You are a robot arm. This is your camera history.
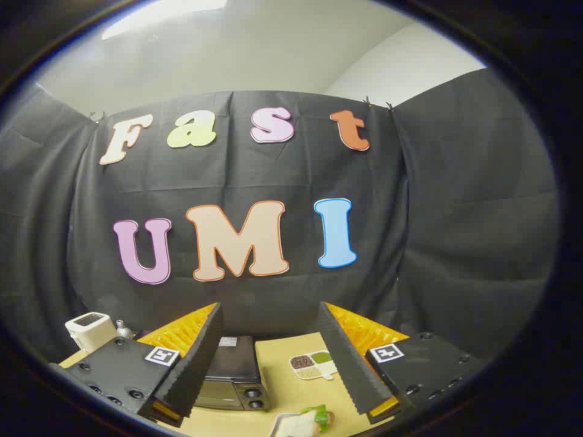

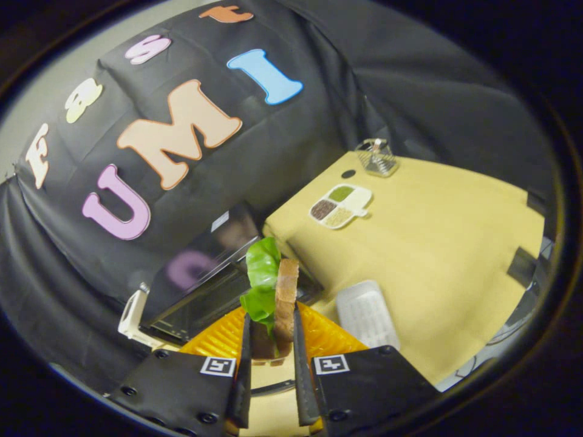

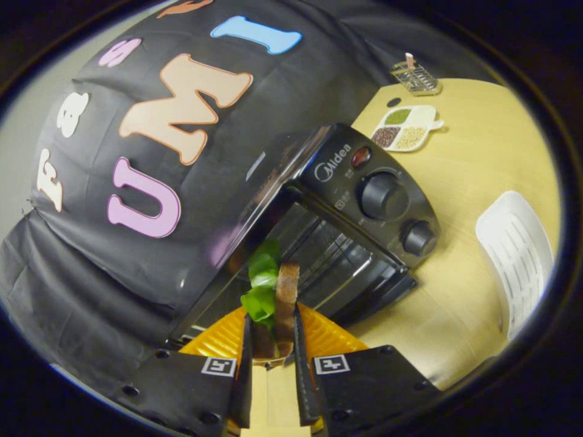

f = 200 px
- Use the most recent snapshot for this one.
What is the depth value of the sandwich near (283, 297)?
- It's about 115 millimetres away.
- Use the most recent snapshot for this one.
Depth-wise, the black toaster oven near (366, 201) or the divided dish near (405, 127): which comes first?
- Should be the black toaster oven.
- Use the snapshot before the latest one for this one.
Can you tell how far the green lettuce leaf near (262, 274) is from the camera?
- It's 132 millimetres away.
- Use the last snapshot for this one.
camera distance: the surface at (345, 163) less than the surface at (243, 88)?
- Yes
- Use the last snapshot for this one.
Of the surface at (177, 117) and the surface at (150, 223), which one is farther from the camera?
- The surface at (150, 223) lies farther out.
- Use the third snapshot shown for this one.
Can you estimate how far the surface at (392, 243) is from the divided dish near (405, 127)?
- They're about 346 millimetres apart.
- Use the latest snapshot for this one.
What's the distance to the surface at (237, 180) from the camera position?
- I'd estimate 570 millimetres.
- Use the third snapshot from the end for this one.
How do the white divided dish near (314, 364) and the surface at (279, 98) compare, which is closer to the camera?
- It looks like the white divided dish near (314, 364) is nearer.
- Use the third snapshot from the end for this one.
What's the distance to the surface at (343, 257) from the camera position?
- I'd say 784 millimetres.
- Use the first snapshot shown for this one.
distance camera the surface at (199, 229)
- Depth: 657 millimetres.
